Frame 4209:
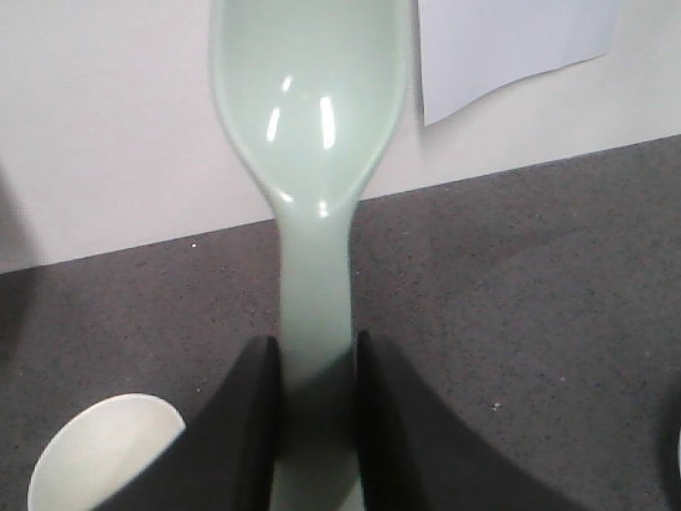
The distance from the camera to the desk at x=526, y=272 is 58 cm.
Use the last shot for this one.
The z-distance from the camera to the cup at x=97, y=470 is 39 cm.
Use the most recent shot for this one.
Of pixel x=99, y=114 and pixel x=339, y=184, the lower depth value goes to pixel x=339, y=184.
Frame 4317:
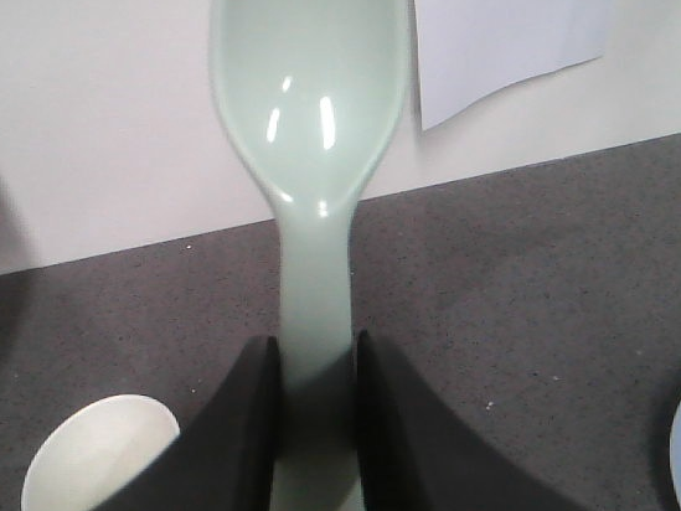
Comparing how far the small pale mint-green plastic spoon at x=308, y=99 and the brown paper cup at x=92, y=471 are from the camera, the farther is the brown paper cup.
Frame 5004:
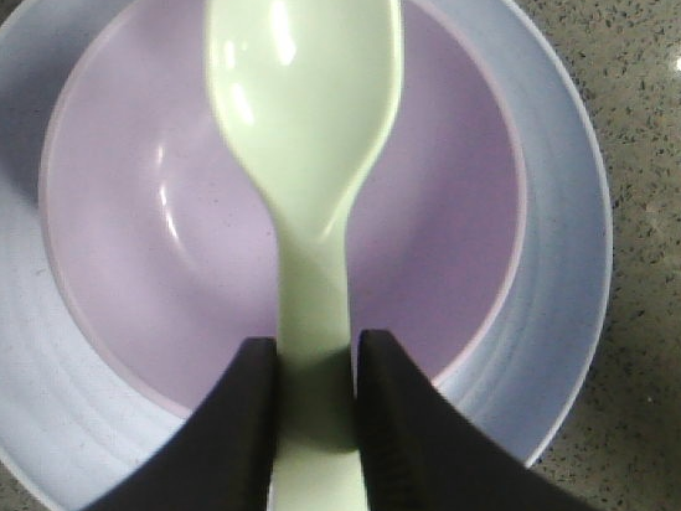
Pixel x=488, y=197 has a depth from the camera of 20 cm.
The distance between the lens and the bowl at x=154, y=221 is 21 cm.
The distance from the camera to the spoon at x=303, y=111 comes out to 12 cm.
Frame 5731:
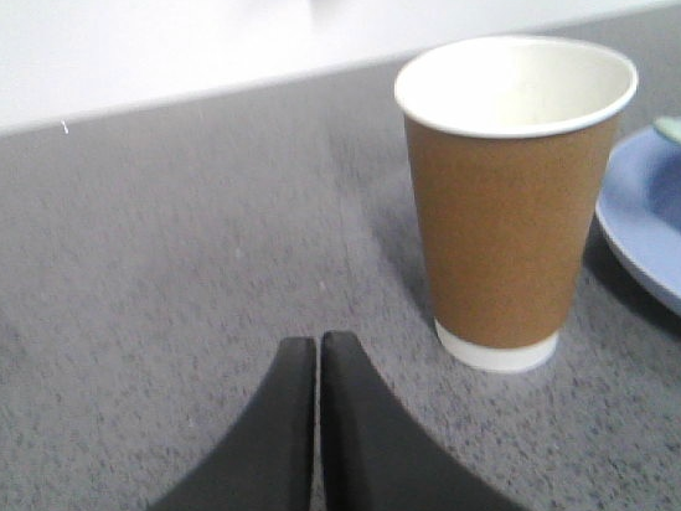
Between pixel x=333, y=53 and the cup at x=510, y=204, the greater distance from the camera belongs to pixel x=333, y=53.
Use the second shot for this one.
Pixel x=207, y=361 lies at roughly 55 cm from the camera.
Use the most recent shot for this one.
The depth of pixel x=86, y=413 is 29 cm.
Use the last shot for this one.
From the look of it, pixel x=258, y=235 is 40 cm from the camera.
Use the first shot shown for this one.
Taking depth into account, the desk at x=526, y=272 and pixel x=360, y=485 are 50 cm apart.
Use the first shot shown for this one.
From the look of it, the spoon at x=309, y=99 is 13 cm from the camera.
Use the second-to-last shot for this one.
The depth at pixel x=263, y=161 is 12 cm.
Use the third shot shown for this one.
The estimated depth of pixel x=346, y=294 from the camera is 13 cm.
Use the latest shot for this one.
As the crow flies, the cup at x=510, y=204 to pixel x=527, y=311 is 6 cm.
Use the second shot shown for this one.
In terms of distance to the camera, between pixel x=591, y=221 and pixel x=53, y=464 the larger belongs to pixel x=591, y=221.
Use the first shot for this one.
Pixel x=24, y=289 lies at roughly 66 cm from the camera.
